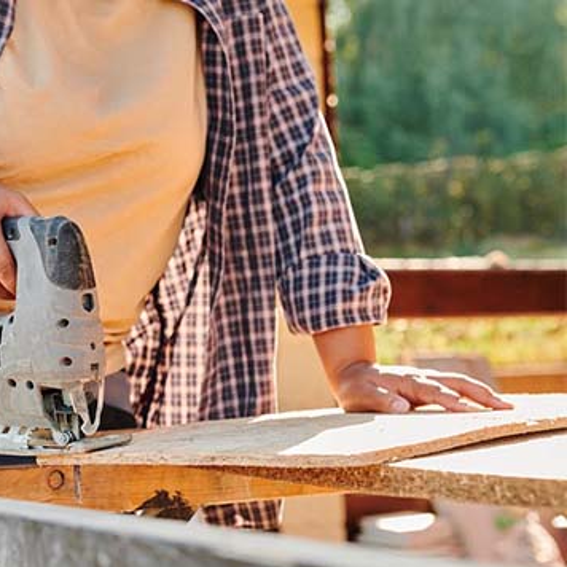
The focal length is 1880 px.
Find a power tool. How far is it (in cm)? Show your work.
Location: (18, 348)
Endpoints: (2, 453), (40, 220)
Size in the image = sqrt((40 - 2)^2 + (453 - 220)^2) = 236 px
True size: about 20.0 cm
Depth = focal length * true size / size in the image = 1880 * 20.0 / 236 = 159.3 cm
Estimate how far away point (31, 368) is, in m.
1.58
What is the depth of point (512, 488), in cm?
139.6
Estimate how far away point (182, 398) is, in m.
2.09
